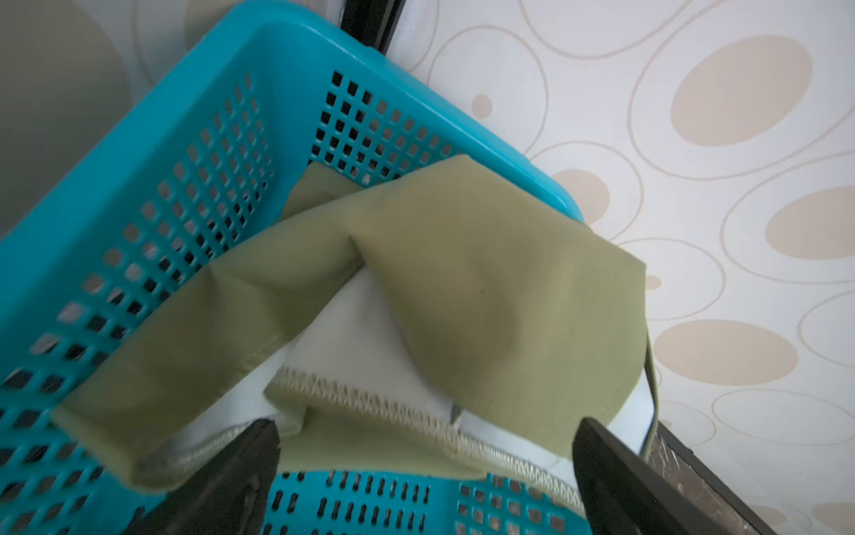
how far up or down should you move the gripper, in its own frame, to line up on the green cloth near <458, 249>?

0.039 metres up

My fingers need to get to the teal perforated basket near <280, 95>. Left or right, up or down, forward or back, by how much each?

0.091 metres left, 0.094 metres up, 0.160 metres forward

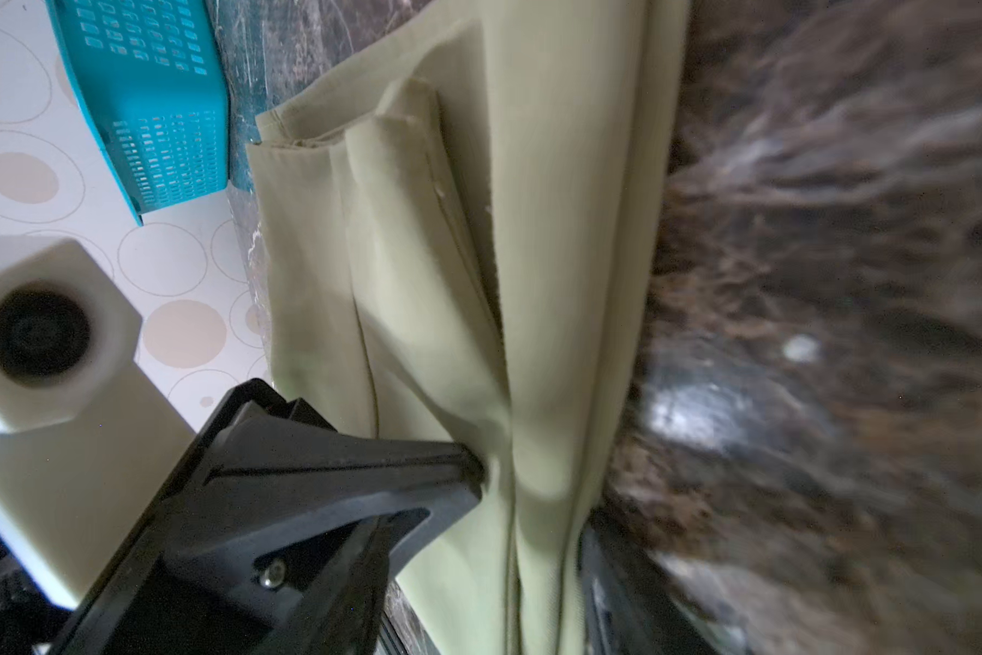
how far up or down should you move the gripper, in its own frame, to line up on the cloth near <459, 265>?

0.060 metres up

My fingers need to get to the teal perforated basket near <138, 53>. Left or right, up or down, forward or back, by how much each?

0.285 metres left, 0.140 metres up, 0.308 metres forward

